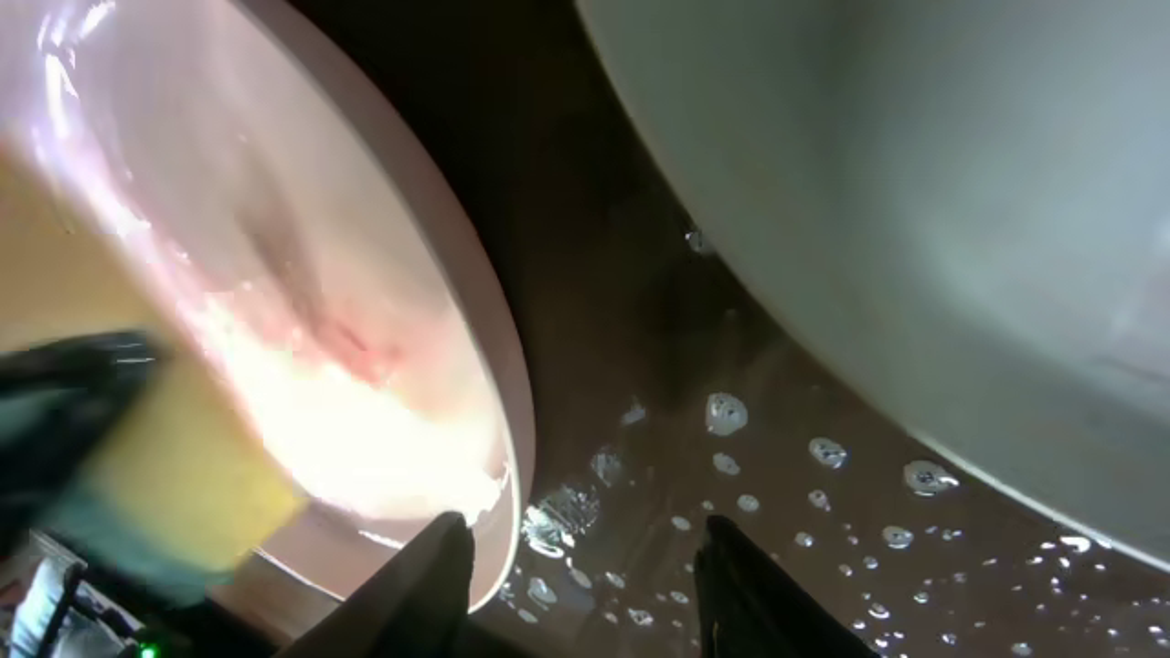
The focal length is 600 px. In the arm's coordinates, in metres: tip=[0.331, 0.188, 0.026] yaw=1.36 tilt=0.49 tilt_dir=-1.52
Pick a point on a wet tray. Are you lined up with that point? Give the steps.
Wet tray: at (768, 456)
Spot straight below the gripper: (653, 425)
Offset right in the image ≈ 0.022 m
Offset up in the image ≈ 0.002 m
Image right, in the arm's axes = (cos(yaw), sin(yaw)) = (cos(1.36), sin(1.36)) = (0.209, 0.978)
Image up, in the arm's axes = (-sin(yaw), cos(yaw)) = (-0.978, 0.209)
Move = offset right × image right + offset up × image up = 0.022 × (0.209, 0.978) + 0.002 × (-0.978, 0.209) = (0.003, 0.022) m
Target = tip + move = (0.331, 0.188) + (0.003, 0.022) = (0.334, 0.210) m
Distance to move = √(0.003² + 0.022²) = 0.022 m
Lined up (within 0.02 m)? 0.022 ≥ 0.02, so no
